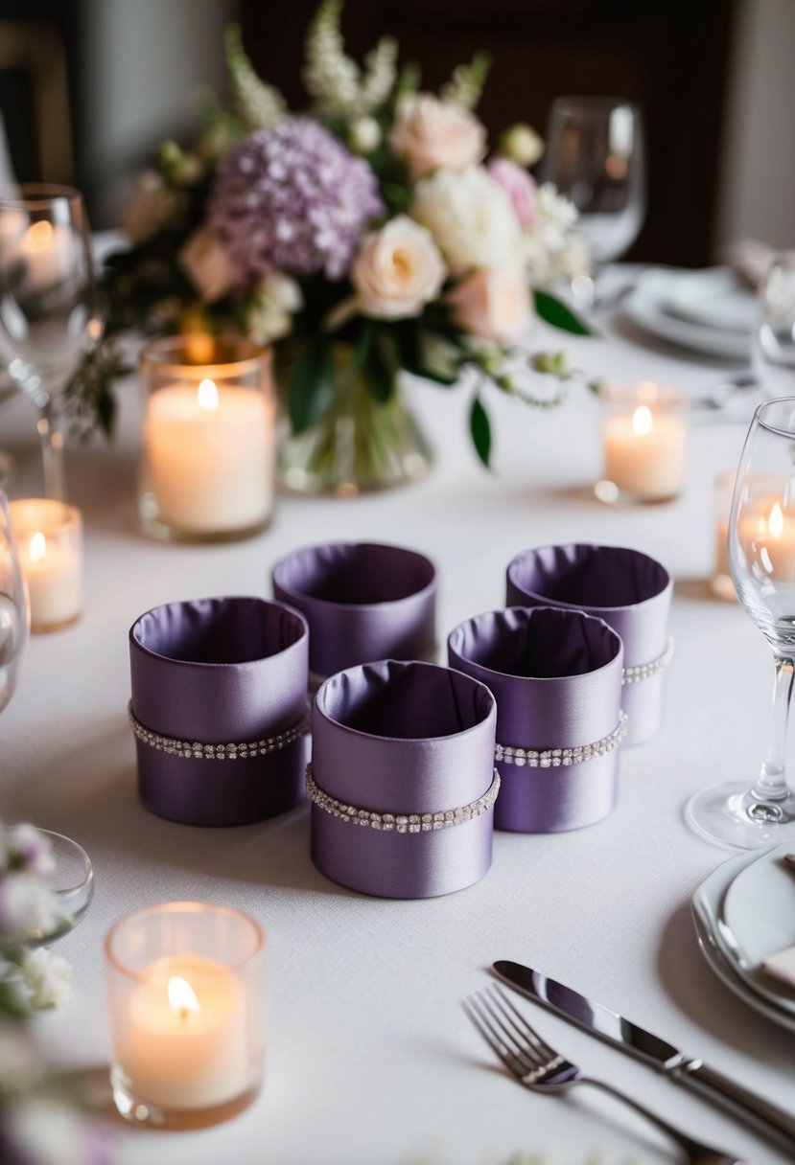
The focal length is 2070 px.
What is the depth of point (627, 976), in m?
0.722
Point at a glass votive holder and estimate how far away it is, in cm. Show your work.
Location: (184, 1014)
Edge pixels: (182, 1126), (187, 902)
Apparent size = √((187 − 182)² + (1126 − 902)²) = 224 px
Real size ≈ 7.2 cm
Distance = focal length × real size / apparent size = 2070 × 7.2 / 224 = 66.5 cm
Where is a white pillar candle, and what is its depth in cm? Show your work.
Location: (210, 456)
Edge pixels: (200, 381), (222, 530)
Apparent size = √((222 − 200)² + (530 − 381)²) = 151 px
Real size ≈ 7.2 cm
Distance = focal length × real size / apparent size = 2070 × 7.2 / 151 = 98.7 cm
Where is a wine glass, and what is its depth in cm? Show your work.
Location: (598, 173)
Edge pixels: (587, 304), (589, 97)
Apparent size = √((589 − 587)² + (304 − 97)²) = 207 px
Real size ≈ 12.3 cm
Distance = focal length × real size / apparent size = 2070 × 12.3 / 207 = 123.0 cm
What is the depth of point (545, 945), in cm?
73.4
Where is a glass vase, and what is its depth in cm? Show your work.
Location: (356, 442)
Edge pixels: (280, 474), (412, 416)
Apparent size = √((412 − 280)² + (474 − 416)²) = 144 px
Real size ≈ 7.4 cm
Distance = focal length × real size / apparent size = 2070 × 7.4 / 144 = 106.4 cm
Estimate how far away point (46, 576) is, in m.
0.904
